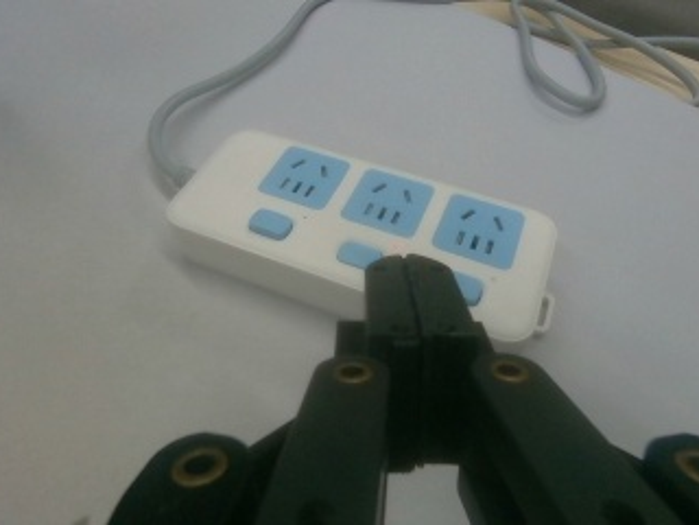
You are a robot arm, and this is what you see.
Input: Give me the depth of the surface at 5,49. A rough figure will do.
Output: Roughly 0.35 m.
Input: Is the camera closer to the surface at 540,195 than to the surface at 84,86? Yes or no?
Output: yes
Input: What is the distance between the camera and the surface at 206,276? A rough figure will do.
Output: Roughly 0.23 m.
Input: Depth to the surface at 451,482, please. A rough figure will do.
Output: That's 0.17 m.
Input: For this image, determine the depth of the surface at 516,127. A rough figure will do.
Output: Roughly 0.29 m.
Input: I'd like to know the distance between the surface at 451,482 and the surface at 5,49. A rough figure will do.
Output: About 0.41 m apart.
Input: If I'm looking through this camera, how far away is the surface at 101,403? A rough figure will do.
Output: Maybe 0.19 m.
